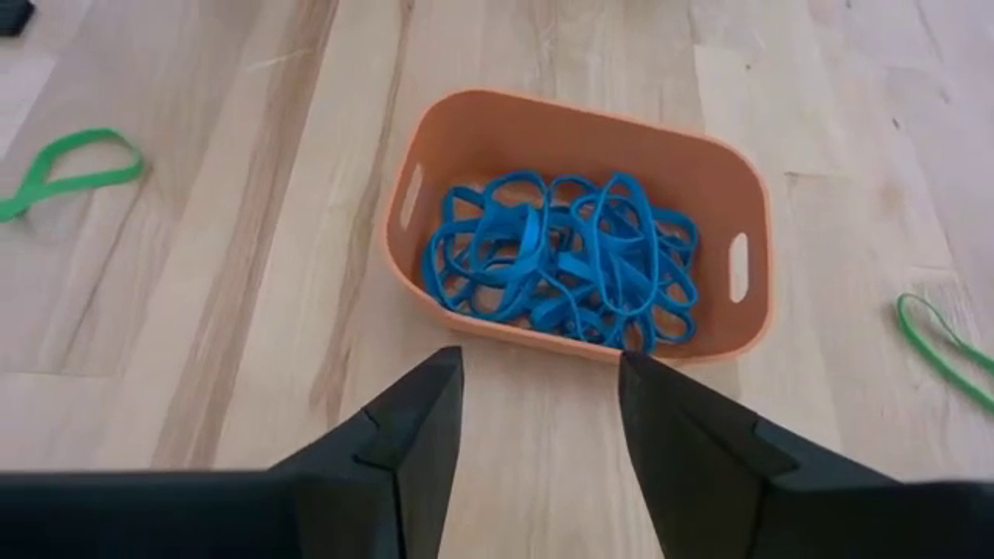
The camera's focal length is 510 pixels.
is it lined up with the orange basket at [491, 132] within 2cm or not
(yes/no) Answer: No
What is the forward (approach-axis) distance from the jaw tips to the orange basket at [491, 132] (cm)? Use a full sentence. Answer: Projected onto the approach axis, the distance from the fingertips to the orange basket at [491, 132] comes to 15.3cm.
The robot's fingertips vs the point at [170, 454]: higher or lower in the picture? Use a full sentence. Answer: The robot's fingertips are higher in the picture.
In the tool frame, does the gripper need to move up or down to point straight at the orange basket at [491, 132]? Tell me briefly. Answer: It's up in the gripper's frame.
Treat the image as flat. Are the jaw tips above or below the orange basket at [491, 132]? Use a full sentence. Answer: The jaw tips appear below the orange basket at [491, 132] in the image.
